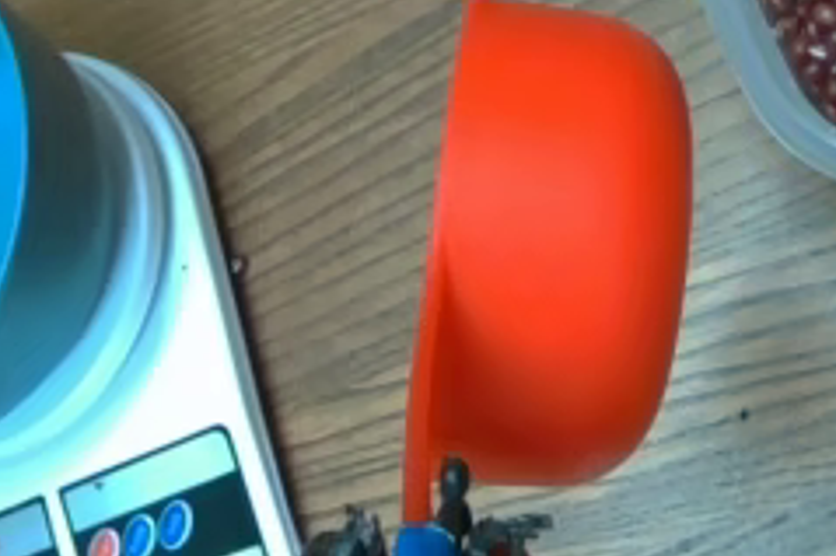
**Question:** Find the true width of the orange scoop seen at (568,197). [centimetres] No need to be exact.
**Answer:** 3 centimetres

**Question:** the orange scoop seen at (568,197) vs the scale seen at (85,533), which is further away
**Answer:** the scale

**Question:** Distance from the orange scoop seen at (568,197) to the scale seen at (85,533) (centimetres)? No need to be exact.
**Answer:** 31 centimetres

